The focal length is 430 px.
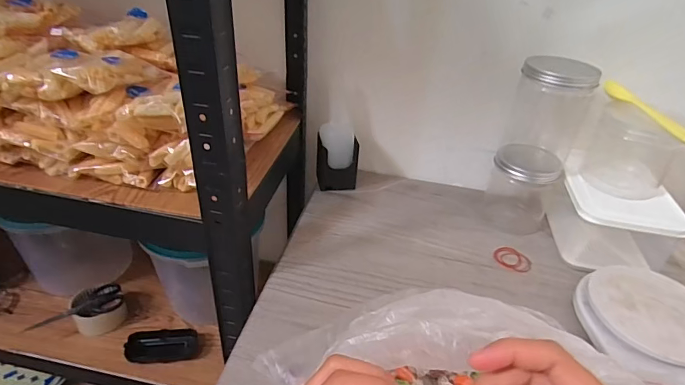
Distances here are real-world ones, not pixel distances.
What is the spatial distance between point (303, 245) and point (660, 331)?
1.352 ft

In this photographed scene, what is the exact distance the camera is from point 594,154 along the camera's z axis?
0.583 m

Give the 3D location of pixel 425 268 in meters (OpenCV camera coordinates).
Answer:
(0.108, 0.099, 0.552)

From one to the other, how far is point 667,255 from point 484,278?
25.9 cm

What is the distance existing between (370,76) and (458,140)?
178 millimetres

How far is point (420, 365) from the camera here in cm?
28.6

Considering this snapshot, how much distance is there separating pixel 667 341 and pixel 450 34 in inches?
18.15

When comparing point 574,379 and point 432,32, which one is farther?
point 432,32

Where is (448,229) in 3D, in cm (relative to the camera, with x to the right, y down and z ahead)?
(15.9, 5.5, 63.7)

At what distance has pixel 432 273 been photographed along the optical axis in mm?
545

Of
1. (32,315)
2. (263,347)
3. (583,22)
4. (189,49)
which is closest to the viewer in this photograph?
(189,49)

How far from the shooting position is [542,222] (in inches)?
25.05

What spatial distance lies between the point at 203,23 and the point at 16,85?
0.273m

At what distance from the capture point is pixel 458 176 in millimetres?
726

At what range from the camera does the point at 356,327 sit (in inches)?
13.96

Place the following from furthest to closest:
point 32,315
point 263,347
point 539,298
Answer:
point 32,315 > point 539,298 > point 263,347

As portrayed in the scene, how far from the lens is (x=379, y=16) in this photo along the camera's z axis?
631 mm

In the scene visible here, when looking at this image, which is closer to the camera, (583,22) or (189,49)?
(189,49)

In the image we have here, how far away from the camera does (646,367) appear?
0.411 metres

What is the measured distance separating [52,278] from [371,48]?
29.21 inches

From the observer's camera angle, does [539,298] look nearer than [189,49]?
No

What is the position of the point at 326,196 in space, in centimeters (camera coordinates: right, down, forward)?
(-2.5, 0.6, 67.4)

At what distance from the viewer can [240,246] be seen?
48.6 centimetres
